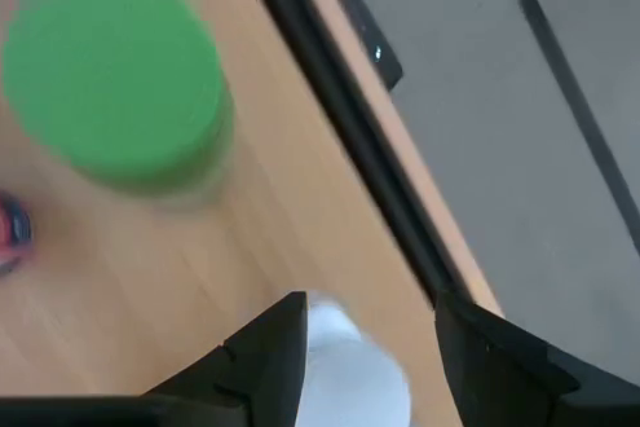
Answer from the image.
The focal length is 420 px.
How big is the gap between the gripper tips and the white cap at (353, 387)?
0.025 m.
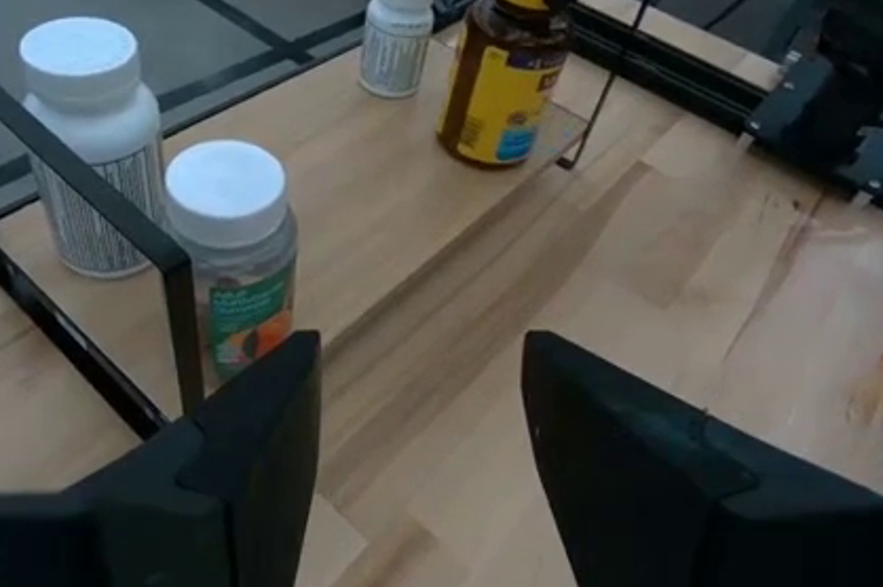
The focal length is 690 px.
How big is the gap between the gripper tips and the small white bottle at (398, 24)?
0.430 m.
